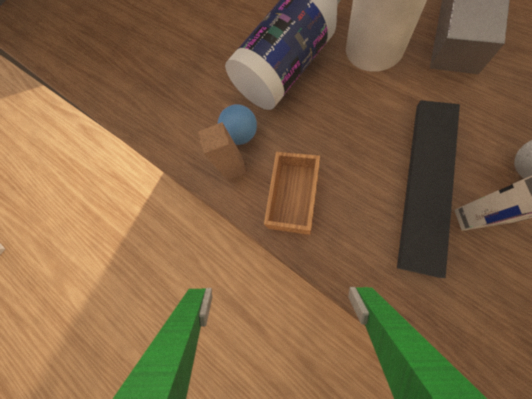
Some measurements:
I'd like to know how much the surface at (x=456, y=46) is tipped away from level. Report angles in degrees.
90 deg
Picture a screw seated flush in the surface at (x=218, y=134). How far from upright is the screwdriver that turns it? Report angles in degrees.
0 deg
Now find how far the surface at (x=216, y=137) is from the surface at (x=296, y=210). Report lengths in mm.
102mm
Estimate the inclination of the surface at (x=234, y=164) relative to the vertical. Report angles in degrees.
0 deg
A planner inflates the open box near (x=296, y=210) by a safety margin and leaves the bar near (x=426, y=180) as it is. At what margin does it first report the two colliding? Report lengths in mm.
79mm
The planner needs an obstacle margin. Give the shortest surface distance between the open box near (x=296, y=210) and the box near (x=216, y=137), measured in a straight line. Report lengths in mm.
32mm
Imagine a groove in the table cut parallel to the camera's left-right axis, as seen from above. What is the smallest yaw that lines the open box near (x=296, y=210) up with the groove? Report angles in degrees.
80 deg
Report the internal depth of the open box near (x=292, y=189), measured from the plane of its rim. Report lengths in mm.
23mm
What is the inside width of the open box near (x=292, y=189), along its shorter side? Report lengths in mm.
34mm
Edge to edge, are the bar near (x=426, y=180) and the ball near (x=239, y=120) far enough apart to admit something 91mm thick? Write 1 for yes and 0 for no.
1
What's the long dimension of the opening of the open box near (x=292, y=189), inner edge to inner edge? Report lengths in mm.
63mm
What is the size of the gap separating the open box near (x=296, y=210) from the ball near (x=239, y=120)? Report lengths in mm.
34mm
